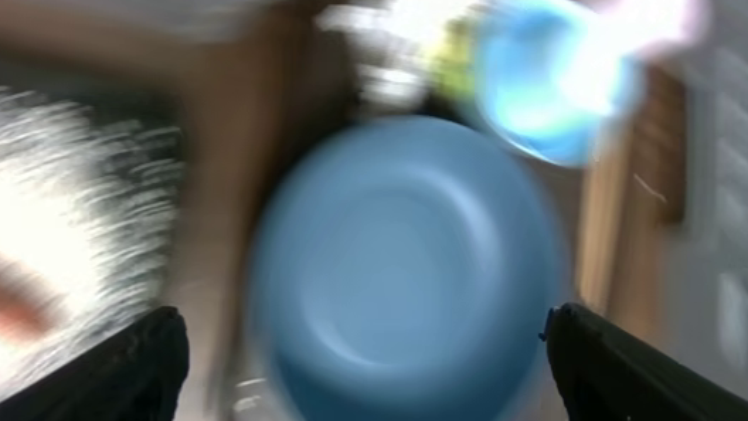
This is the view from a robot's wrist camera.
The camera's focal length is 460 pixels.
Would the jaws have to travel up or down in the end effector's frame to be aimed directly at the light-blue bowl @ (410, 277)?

Down

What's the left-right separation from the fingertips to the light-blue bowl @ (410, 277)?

Right by 3.1 cm

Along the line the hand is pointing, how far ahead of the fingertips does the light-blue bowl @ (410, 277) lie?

Roughly 17.7 cm

